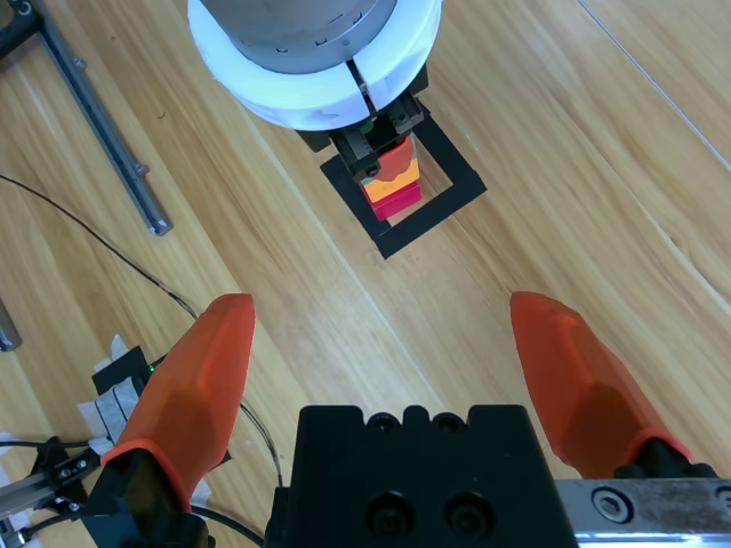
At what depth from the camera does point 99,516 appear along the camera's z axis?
7.2cm

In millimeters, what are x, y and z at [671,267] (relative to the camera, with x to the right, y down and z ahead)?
(234, -12, 338)

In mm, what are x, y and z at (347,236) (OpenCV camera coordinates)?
(-15, -40, 383)

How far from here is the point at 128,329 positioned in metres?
0.407

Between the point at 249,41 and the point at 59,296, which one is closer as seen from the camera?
the point at 249,41

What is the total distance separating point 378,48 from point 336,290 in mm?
245

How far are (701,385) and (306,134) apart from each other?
1.095ft

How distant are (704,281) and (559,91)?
186 mm

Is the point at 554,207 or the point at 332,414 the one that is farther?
the point at 554,207

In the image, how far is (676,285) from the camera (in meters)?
0.337

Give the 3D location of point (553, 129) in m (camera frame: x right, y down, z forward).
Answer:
(0.153, -0.126, 0.363)

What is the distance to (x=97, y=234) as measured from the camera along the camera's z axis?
422mm

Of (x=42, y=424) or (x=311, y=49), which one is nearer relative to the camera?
(x=311, y=49)

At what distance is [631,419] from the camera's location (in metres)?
0.092

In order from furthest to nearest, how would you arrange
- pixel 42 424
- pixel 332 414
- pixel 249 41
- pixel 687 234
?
pixel 42 424, pixel 687 234, pixel 249 41, pixel 332 414

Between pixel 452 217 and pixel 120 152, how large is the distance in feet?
1.016

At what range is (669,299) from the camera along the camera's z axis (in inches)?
13.25

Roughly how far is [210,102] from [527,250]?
31.5 cm

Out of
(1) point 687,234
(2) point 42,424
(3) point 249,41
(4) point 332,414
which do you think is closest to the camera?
(4) point 332,414

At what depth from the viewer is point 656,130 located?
34.9 centimetres

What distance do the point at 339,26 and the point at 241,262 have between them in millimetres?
284

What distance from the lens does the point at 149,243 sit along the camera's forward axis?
412 millimetres

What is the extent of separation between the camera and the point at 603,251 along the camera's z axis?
1.140ft
